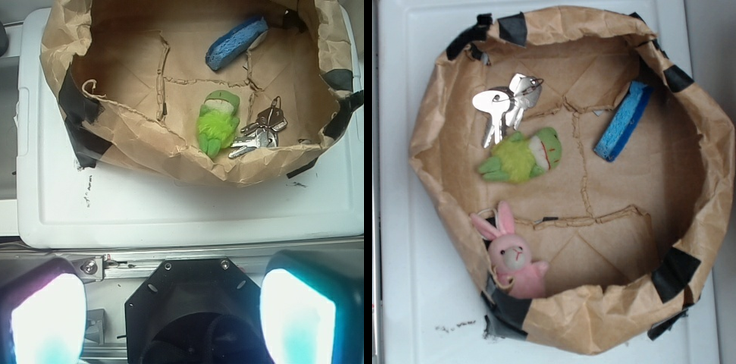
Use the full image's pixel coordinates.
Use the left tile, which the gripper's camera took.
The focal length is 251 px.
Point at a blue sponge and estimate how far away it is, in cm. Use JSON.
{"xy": [236, 42], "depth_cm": 26.4}
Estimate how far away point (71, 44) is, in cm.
17.9
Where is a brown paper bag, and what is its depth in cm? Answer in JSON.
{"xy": [160, 156], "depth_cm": 16.9}
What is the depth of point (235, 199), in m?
0.28
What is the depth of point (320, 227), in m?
0.27
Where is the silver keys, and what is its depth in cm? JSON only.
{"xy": [260, 130], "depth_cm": 28.1}
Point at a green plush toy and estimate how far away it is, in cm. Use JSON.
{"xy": [215, 125], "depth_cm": 25.7}
